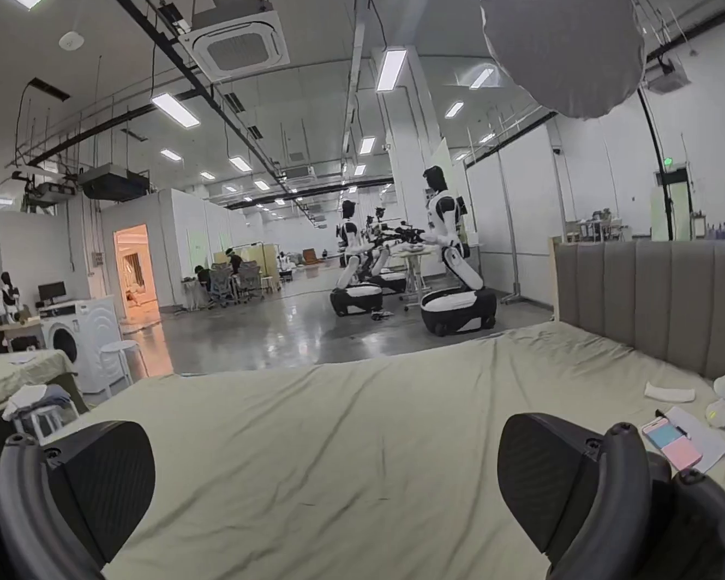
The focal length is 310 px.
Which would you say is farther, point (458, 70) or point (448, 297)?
point (458, 70)

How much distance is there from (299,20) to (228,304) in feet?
20.781

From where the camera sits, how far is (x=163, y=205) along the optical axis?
6421 mm

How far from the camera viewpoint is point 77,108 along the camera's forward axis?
408.2cm

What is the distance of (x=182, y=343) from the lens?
3.866m

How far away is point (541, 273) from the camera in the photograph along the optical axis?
118.69 inches

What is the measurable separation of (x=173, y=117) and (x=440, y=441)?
5.265 meters

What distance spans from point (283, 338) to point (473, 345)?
2.895 m

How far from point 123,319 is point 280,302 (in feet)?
13.953

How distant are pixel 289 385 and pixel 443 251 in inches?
86.18

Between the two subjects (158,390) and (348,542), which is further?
(158,390)

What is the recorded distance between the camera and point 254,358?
298.5 centimetres

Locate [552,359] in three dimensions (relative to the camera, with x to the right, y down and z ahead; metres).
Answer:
(0.649, 0.237, 0.925)

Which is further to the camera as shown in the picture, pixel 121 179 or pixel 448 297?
pixel 121 179

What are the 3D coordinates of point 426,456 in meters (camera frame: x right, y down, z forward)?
(0.144, 0.353, 0.596)

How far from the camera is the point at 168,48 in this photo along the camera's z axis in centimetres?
234.7

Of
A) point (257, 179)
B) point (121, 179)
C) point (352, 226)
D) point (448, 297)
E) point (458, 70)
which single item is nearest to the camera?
point (448, 297)

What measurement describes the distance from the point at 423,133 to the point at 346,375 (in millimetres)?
6328

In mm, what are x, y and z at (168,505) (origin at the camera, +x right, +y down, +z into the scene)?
(-366, 440, 438)

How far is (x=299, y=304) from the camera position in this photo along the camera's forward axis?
5.979m

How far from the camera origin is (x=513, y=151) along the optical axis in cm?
300.9

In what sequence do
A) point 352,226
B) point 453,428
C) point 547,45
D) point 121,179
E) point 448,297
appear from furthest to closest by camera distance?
point 121,179 > point 352,226 > point 448,297 > point 547,45 > point 453,428

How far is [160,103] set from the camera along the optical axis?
319.1 centimetres
